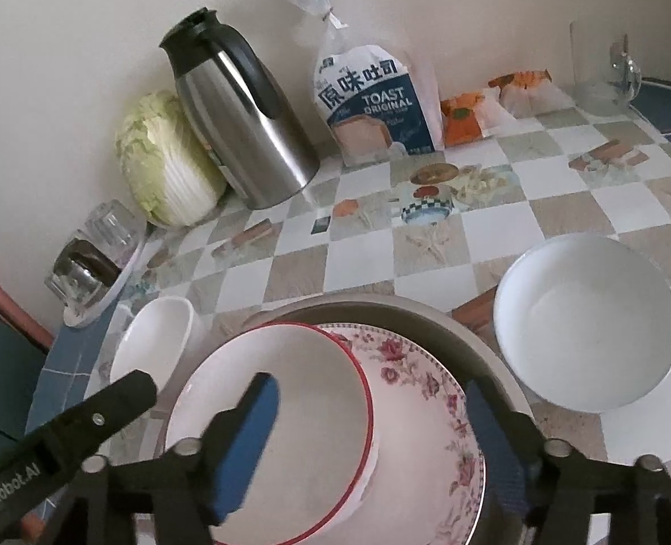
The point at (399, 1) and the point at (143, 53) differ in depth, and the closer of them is the point at (399, 1).
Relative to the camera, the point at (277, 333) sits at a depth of 0.179 m.
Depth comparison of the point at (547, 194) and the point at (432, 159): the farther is the point at (432, 159).
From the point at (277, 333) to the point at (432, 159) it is 0.296 m.
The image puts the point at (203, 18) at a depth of 0.300 m.
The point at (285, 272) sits 0.355 m from the camera.
